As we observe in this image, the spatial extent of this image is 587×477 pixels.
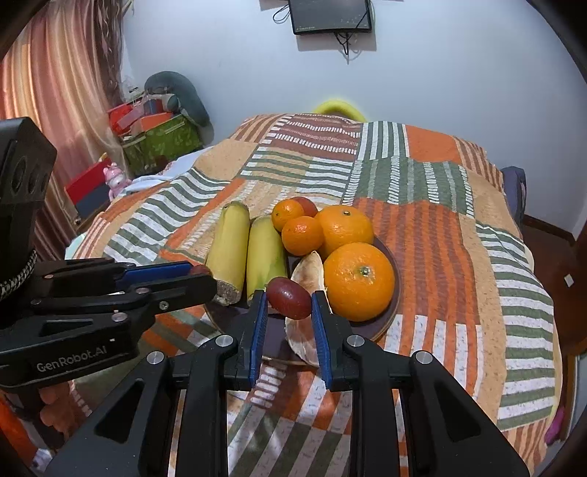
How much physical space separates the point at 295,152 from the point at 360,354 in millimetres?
415

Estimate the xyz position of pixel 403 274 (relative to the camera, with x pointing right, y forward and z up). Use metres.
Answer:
(0.118, 0.208, -0.032)

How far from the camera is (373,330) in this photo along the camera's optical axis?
16.1cm

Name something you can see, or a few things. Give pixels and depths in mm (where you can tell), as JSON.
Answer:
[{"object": "dark round plate", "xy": [388, 323], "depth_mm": 163}, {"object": "monitor", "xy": [330, 14]}, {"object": "pink curtain", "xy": [55, 84]}]

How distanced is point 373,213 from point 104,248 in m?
0.41

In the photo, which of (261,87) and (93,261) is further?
(261,87)

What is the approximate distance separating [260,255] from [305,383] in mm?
115

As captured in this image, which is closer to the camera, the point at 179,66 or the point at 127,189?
the point at 127,189

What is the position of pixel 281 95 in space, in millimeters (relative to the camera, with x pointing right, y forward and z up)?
(-31, 1118, 855)

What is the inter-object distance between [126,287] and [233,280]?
8.5 centimetres

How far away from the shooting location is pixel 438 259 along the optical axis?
214 mm

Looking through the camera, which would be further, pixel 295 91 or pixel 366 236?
pixel 295 91

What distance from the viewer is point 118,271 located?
0.12m

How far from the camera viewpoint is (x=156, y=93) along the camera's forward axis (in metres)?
1.14

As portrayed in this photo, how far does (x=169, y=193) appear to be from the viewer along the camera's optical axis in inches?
13.47

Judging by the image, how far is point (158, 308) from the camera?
0.315 ft

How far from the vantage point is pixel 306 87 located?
104.0cm

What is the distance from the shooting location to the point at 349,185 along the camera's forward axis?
350 mm
